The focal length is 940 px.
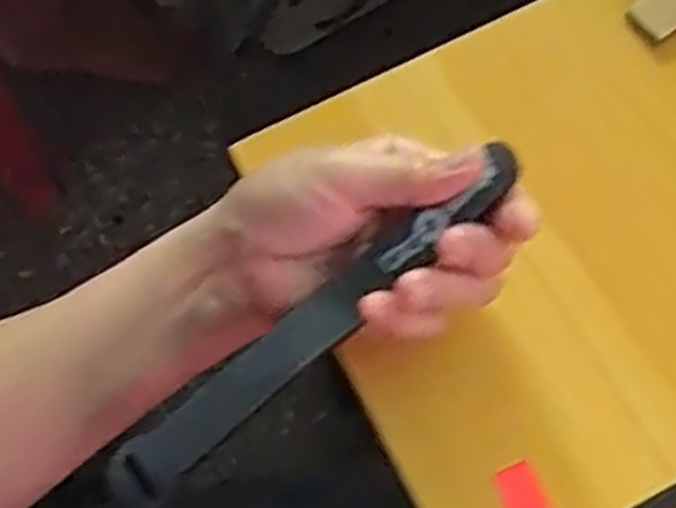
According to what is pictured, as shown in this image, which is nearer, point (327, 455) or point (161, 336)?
point (161, 336)

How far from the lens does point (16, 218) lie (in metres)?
1.041

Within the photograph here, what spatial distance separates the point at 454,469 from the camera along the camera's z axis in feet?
1.639

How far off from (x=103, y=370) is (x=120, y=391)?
0.038 ft

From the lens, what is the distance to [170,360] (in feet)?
1.312

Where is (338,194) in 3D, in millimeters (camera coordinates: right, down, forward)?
(0, -24, 364)

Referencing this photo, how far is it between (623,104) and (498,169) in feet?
0.427

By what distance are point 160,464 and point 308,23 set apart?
79.8 cm

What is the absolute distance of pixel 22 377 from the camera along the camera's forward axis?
15.72 inches

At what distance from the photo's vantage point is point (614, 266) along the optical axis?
47.8 centimetres

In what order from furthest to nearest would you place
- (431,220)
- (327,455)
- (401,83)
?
(327,455) → (401,83) → (431,220)

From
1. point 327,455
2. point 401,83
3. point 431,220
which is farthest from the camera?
point 327,455

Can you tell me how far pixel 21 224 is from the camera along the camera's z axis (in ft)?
3.429

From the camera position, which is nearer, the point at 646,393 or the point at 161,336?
the point at 161,336

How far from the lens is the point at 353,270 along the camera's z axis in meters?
0.374

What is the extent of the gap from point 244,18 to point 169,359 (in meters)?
0.705

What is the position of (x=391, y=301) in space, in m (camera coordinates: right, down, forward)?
(0.020, 0.017, 0.359)

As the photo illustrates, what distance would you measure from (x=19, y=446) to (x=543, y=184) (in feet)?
0.875

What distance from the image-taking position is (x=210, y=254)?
1.267 ft

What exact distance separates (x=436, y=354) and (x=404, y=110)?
12.7 centimetres

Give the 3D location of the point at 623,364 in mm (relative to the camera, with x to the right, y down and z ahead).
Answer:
(146, 55, 490)

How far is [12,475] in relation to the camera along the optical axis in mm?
408

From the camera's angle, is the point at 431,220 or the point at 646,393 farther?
the point at 646,393
